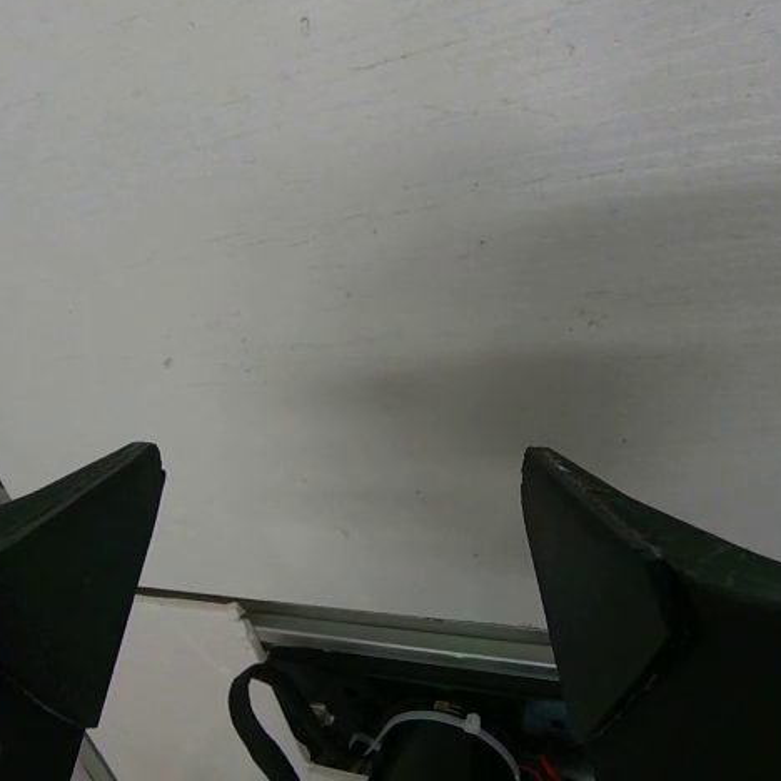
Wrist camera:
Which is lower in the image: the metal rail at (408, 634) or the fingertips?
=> the metal rail at (408, 634)
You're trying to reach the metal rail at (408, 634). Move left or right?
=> right
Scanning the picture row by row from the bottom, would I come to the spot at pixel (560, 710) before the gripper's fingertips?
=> yep
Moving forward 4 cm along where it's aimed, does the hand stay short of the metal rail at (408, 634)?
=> nope
